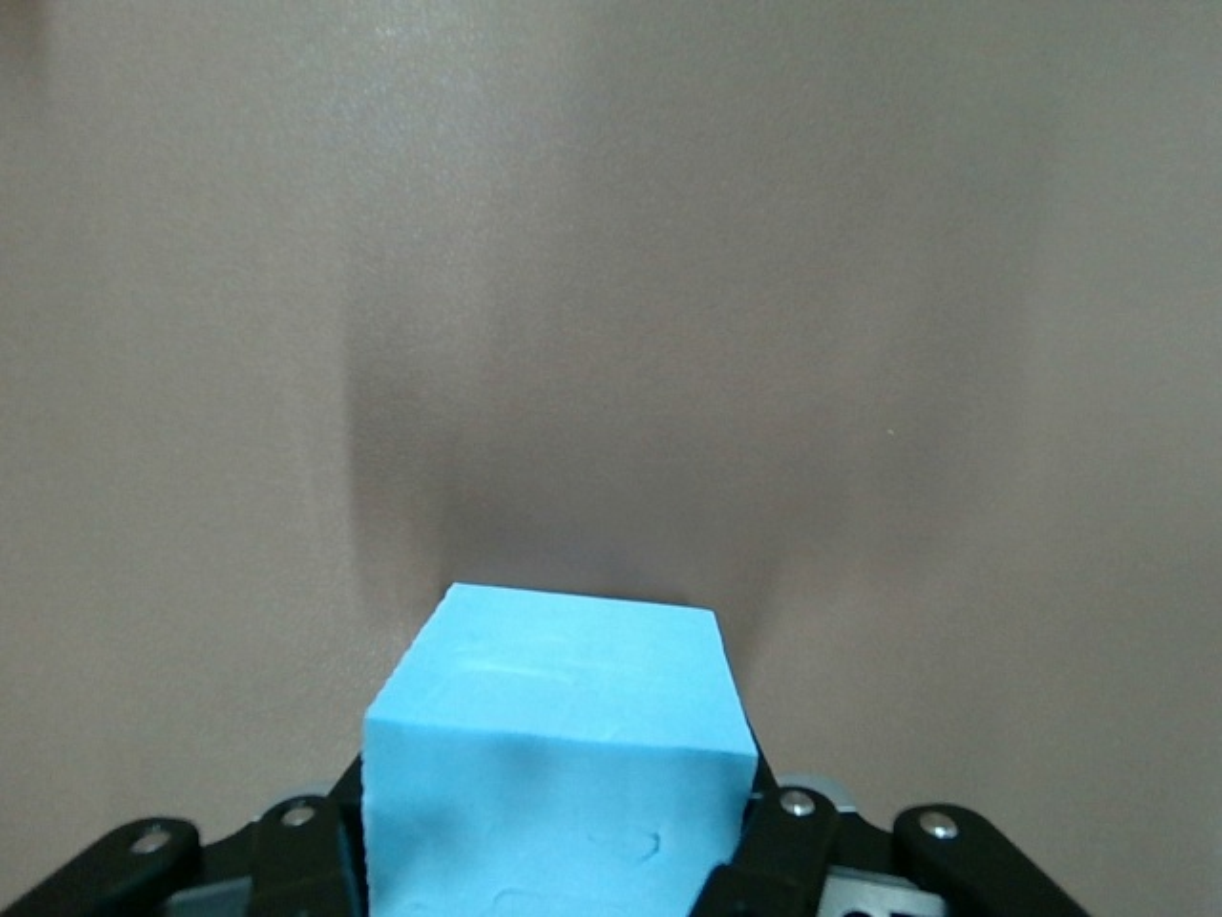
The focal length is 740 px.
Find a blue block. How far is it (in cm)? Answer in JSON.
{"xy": [562, 746], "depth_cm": 11.1}
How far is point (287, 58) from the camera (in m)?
0.148
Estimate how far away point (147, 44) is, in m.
0.147
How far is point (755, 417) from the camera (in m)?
0.166
